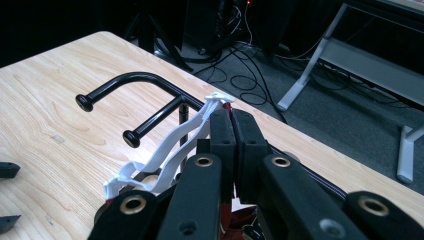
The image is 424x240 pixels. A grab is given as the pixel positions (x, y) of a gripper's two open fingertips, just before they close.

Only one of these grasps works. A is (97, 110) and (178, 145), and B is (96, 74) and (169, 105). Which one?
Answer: A

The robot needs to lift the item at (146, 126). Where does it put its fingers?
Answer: [[110, 100], [176, 150]]

